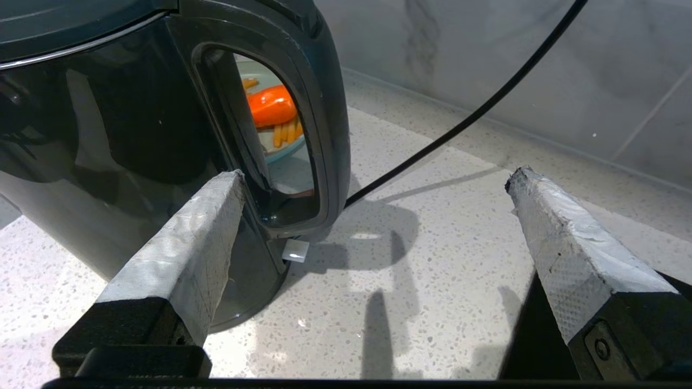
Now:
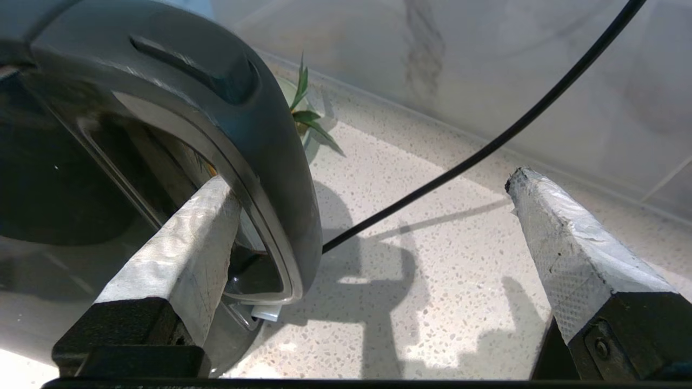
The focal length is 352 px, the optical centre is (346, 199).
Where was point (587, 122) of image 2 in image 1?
[561, 91]
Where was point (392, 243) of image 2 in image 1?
[397, 205]
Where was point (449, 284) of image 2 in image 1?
[449, 237]
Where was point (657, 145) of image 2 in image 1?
[618, 107]
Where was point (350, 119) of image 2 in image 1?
[354, 102]
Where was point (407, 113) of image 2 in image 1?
[407, 93]
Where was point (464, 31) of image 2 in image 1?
[455, 16]
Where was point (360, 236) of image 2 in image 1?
[369, 200]
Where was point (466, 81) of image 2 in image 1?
[458, 61]
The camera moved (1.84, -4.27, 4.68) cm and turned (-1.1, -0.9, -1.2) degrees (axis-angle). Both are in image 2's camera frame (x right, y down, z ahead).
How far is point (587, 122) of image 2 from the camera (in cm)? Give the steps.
Match in image 1: (561, 91)
Lens distortion: small
Without the rotation = (561, 91) rotated by (1.1, 0.9, 1.2) degrees = (572, 87)
Shift in y = 87 − 122 = -35 px
Pixels from centre = 87 − 199 = -112 px
Depth = (focal length × move down − pixels from centre × move ahead) / shift = (352 × (-4.27) − (-112) × 4.68) / (-35) = (-1503.04 − (-524.16)) / (-35) = -978.88 / (-35) = 28.0 cm
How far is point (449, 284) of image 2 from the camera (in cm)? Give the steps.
Match in image 1: (449, 237)
Lens distortion: small
Without the rotation = (449, 237) rotated by (1.1, 0.9, 1.2) degrees = (454, 233)
Shift in y = 233 − 284 = -51 px
Pixels from centre = 233 − 199 = 34 px
Depth = (focal length × move down − pixels from centre × move ahead) / shift = (352 × (-4.27) − 34 × 4.68) / (-51) = (-1503.04 − 159.12) / (-51) = -1662.16 / (-51) = 32.6 cm
